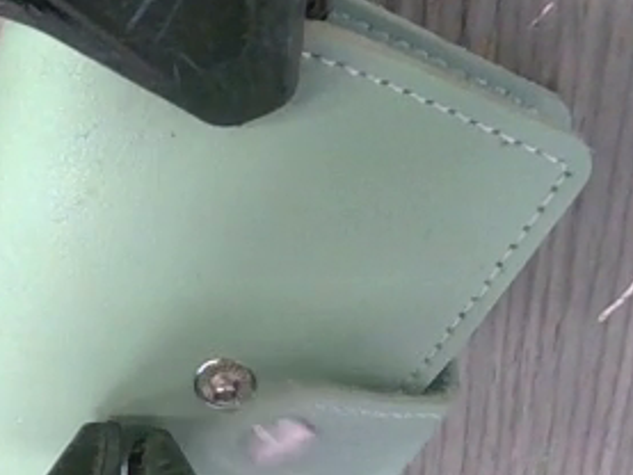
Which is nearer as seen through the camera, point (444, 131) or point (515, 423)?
point (444, 131)

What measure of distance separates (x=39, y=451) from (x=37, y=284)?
0.029 m

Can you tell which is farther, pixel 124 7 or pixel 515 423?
pixel 515 423

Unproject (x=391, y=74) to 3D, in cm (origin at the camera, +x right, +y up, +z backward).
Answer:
(0.8, 1.9, -12.1)

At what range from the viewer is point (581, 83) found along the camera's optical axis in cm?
14.8

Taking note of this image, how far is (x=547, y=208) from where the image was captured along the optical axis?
131 millimetres

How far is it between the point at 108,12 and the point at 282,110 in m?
0.028

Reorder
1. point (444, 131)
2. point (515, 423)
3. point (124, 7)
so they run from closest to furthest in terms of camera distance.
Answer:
point (124, 7), point (444, 131), point (515, 423)

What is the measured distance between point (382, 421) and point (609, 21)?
0.062 meters

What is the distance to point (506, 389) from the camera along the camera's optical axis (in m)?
0.173

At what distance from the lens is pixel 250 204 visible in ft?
0.423

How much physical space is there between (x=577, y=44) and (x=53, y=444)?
0.094 m

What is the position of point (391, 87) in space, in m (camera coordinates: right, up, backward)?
(0.008, 0.017, -0.122)

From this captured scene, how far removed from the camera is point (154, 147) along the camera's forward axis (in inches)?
4.96

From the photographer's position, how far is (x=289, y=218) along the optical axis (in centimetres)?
13.0

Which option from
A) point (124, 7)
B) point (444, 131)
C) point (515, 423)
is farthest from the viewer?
point (515, 423)

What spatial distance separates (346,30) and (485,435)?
8.7cm

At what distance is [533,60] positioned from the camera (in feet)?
0.480

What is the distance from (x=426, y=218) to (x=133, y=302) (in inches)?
1.59

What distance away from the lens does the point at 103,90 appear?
12.3 cm

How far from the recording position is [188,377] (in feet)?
0.460

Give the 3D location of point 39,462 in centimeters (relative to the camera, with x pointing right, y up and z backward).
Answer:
(-4.3, -3.5, -14.7)
